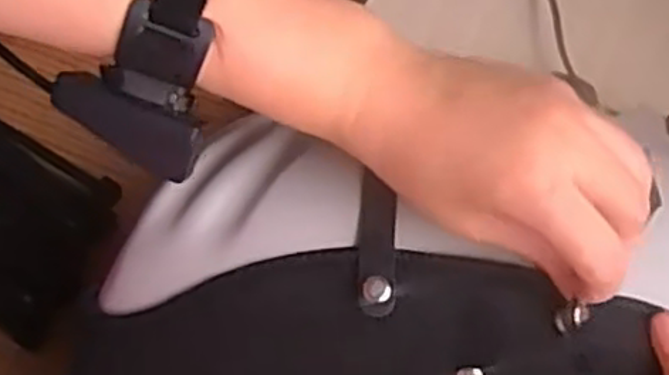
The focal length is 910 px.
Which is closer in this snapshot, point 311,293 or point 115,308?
point 311,293

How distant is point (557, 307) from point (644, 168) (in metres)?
0.074

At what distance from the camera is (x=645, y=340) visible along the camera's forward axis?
15.89 inches

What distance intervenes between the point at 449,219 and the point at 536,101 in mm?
66

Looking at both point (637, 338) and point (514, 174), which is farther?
point (637, 338)

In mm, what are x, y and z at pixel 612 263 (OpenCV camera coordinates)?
(102, 28, 352)

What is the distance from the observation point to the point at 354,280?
422mm

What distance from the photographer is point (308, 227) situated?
1.421 ft

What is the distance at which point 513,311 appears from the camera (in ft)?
1.345

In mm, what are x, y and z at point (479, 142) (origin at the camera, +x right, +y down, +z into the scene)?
(55, -17, 352)

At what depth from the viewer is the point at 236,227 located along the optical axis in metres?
0.448

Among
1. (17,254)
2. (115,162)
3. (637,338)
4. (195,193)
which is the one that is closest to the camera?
(637,338)

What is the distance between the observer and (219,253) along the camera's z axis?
1.465 ft

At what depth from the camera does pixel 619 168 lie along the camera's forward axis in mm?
366

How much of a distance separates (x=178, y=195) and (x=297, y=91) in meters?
0.127

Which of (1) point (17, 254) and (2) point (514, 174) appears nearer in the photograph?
(2) point (514, 174)

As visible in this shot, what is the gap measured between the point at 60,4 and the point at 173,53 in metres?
0.049

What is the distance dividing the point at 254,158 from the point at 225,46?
0.113 m

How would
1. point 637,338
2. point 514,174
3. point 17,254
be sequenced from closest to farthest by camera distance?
point 514,174, point 637,338, point 17,254

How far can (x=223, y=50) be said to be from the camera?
36.5cm

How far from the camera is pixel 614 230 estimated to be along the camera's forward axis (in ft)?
1.168

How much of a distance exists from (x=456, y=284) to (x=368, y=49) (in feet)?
0.377

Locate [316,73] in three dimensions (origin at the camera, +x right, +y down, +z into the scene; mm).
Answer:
(-8, -47, 372)
